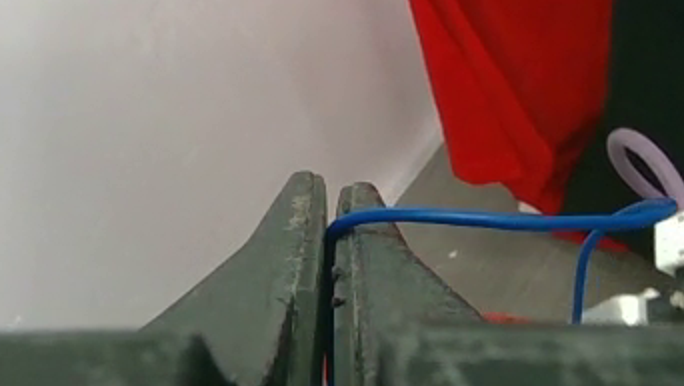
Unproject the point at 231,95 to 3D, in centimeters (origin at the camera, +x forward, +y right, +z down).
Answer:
(81.6, -10.5, -9.4)

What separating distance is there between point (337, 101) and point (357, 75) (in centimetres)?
3.8

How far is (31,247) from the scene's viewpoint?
713 millimetres

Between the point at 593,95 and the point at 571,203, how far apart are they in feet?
0.324

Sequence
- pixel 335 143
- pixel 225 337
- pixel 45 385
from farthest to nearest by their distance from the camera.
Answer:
pixel 335 143, pixel 225 337, pixel 45 385

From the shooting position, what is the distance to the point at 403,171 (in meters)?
1.008

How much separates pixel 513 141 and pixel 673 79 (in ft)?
0.612

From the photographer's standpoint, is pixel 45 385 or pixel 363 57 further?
pixel 363 57

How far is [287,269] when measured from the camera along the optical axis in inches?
3.98

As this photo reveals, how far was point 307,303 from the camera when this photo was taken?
0.092 m

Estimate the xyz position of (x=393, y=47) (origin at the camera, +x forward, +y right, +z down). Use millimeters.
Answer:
(955, 57, -163)

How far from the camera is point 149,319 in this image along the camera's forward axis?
808mm

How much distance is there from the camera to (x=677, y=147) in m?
0.528

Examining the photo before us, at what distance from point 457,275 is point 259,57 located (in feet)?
0.936

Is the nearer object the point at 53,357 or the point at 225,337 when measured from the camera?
the point at 53,357

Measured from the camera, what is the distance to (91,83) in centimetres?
71.5

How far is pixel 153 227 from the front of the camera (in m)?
0.790

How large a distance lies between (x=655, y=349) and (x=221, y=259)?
82.9 cm

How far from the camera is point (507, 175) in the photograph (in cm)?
70.1

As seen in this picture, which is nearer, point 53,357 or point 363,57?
point 53,357

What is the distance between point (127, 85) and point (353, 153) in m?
0.290

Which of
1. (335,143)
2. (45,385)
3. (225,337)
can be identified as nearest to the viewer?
(45,385)

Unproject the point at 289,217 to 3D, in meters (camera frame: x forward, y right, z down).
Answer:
(0.122, -0.007, 0.003)
